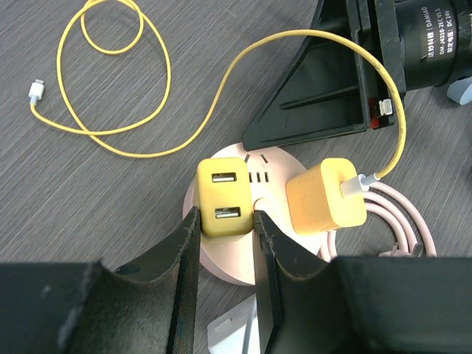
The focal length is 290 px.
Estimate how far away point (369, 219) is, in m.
0.255
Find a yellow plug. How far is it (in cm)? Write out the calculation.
Pixel: (318, 206)
Edge pixels: (319, 164), (331, 229)
Apparent size = √((331 − 319)² + (229 − 164)²) = 66 px
True size ≈ 3.9 cm
Depth = focal length × true size ÷ apparent size = 290 × 3.9 ÷ 66 = 17.1 cm
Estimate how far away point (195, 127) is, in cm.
25.8
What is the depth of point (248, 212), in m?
0.139
